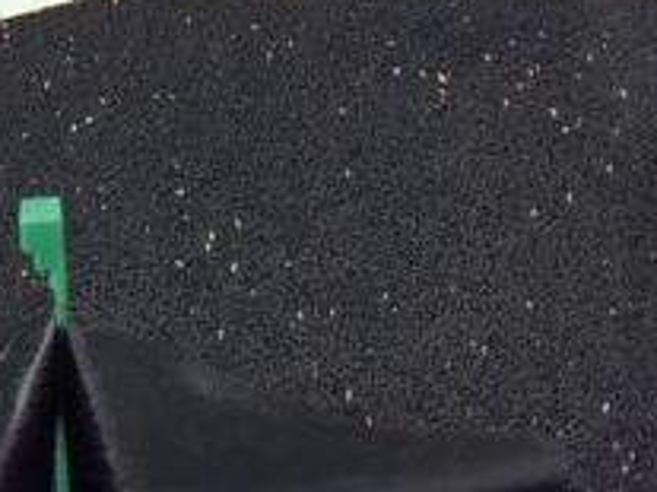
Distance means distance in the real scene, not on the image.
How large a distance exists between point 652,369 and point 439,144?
0.180 meters

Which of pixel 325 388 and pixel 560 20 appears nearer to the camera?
pixel 325 388

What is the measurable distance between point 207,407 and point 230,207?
359 millimetres

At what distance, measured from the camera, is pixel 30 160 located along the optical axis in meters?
0.436

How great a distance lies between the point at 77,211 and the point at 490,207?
24.6 centimetres

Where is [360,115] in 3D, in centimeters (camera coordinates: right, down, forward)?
(2.0, -7.5, 42.5)

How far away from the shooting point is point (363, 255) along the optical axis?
40.2cm

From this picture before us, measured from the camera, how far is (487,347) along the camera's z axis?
0.383m

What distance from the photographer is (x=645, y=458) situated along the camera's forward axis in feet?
1.174

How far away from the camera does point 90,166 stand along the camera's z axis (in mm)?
430

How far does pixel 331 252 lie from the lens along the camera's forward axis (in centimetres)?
40.4

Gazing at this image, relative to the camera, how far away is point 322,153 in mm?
420

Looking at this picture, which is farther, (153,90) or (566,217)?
(153,90)

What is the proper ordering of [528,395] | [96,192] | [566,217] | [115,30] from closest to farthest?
[528,395] → [566,217] → [96,192] → [115,30]

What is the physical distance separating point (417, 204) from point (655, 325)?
0.515 ft

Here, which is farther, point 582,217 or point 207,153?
point 207,153

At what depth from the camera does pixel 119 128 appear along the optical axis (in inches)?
17.17

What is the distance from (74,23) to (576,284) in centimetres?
36.8

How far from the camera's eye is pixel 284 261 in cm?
40.5

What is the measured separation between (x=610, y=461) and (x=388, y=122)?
232 millimetres

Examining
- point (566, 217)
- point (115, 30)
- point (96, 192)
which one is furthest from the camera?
point (115, 30)

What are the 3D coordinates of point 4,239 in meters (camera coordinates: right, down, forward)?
(-0.202, -0.001, 0.423)

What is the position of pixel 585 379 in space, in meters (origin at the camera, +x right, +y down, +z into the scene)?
(0.144, 0.073, 0.373)
